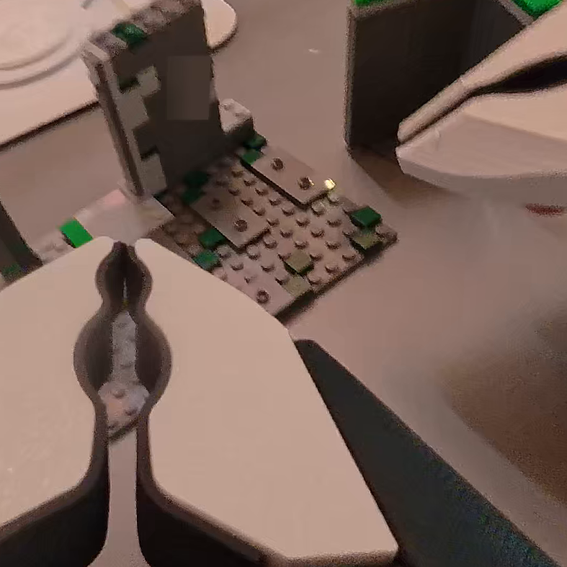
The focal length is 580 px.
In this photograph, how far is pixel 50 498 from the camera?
0.064 meters

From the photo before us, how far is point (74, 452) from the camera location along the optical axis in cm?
7.0

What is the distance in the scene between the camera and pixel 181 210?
242mm

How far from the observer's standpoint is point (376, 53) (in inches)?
8.95

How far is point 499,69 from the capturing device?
0.493 feet

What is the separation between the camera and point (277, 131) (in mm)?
275

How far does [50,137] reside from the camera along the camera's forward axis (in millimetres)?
286

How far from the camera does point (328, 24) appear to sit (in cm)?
32.4
